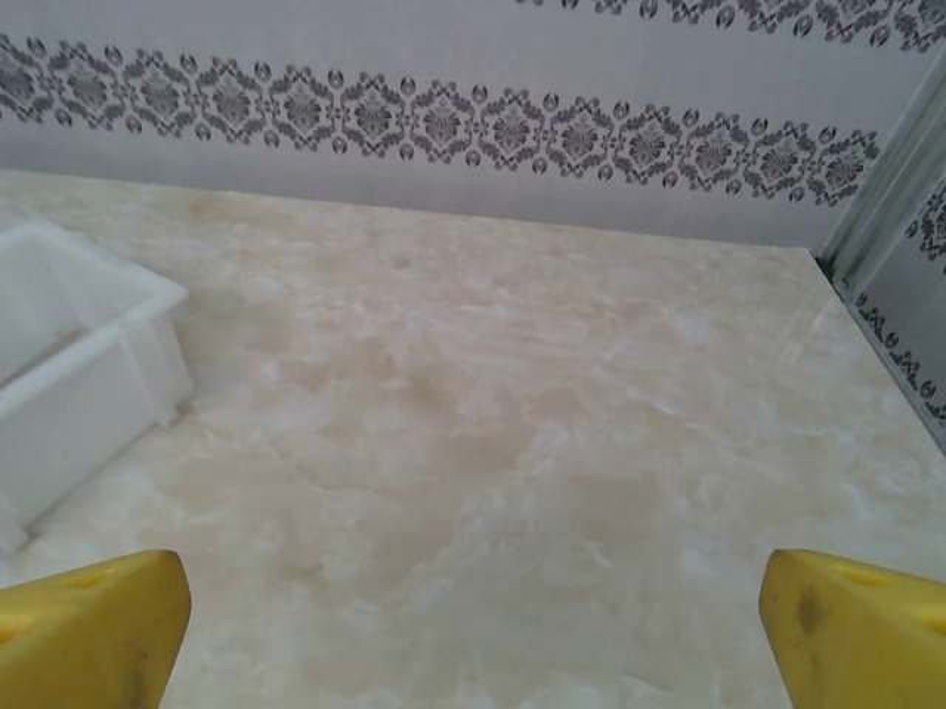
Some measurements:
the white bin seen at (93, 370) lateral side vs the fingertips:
left
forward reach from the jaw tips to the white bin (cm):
17.4
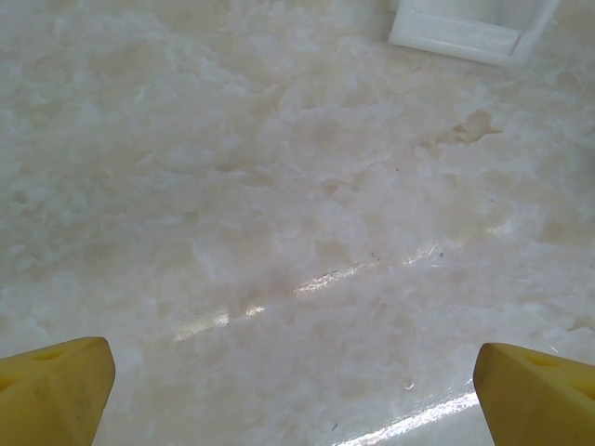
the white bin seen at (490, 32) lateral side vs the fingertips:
right
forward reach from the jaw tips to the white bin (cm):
27.6
